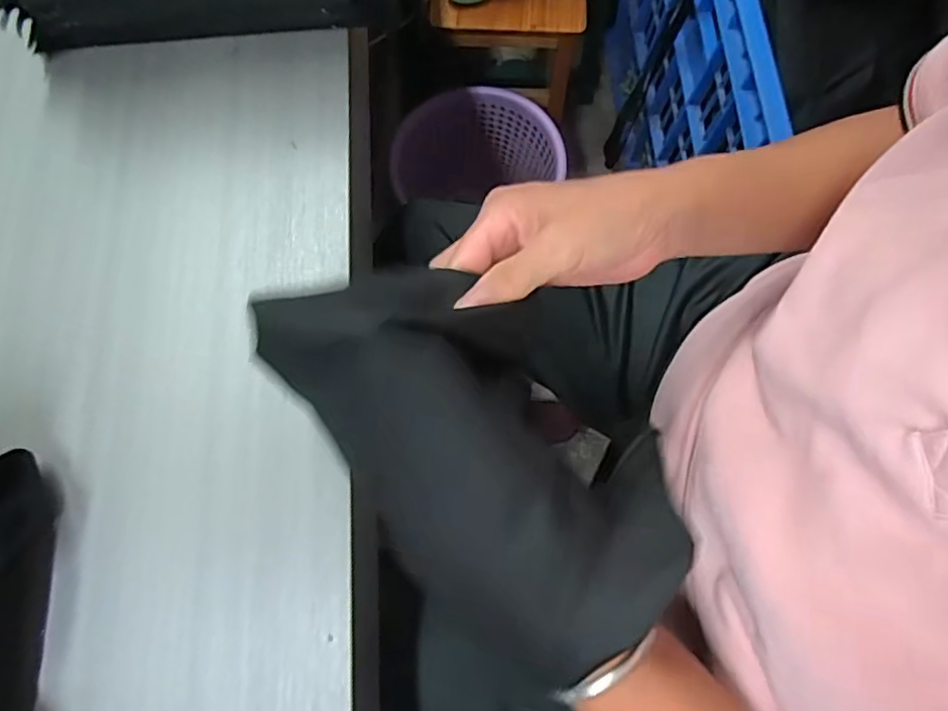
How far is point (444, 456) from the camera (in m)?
0.261
